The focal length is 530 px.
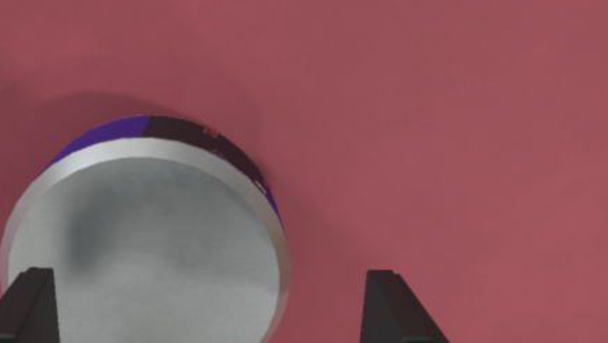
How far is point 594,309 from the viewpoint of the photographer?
0.220 metres

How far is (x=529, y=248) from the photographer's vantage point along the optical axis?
0.207 meters

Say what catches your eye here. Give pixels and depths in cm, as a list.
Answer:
- can (154,256): 14.6 cm

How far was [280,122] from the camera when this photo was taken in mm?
175

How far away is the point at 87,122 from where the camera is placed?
6.45 inches

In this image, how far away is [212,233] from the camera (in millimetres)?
146

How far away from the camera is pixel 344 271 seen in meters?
0.198

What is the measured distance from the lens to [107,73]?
0.160 meters

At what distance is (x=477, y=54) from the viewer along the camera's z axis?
7.06 inches
